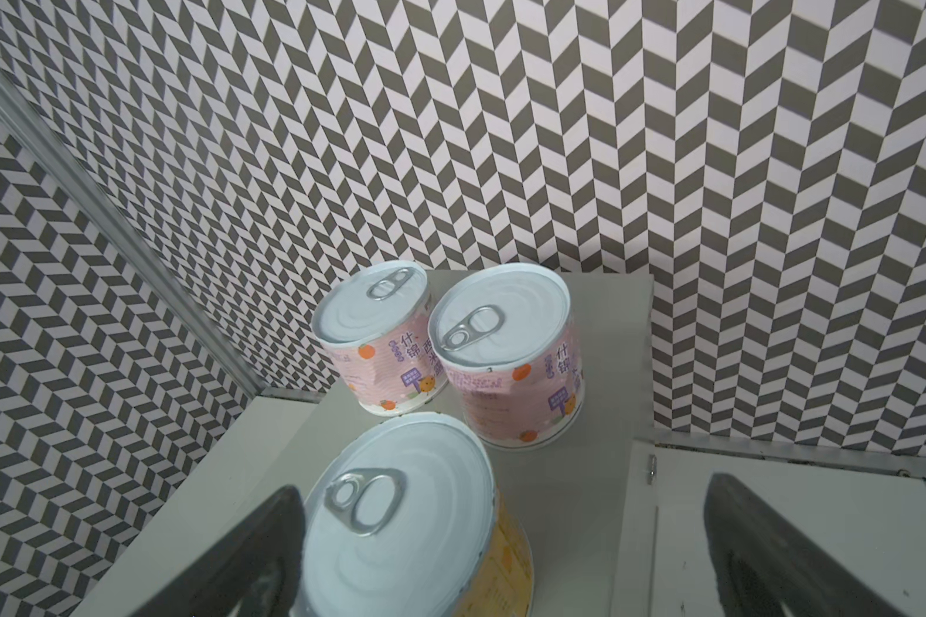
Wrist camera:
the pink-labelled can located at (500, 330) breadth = 65 millimetres
